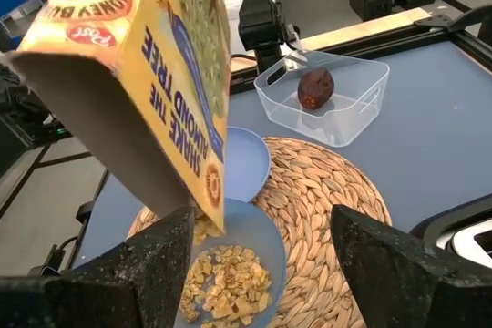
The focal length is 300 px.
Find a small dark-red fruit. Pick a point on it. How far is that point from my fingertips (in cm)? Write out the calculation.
Where the fingertips would meet: at (261, 215), depth ≈ 10.9 cm
Small dark-red fruit: at (315, 88), depth ≈ 51.0 cm
Forward = object depth − fingertip depth = 51.0 − 10.9 = 40.1 cm
Right of the fingertips ≈ 13.3 cm
Down from the fingertips ≈ -15.2 cm
Total distance = √(forward² + right² + down²) = √(40.1² + 13.3² + (-15.2)²) = 44.9 cm
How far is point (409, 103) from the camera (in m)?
0.492
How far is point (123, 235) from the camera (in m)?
0.464
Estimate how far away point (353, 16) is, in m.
2.554
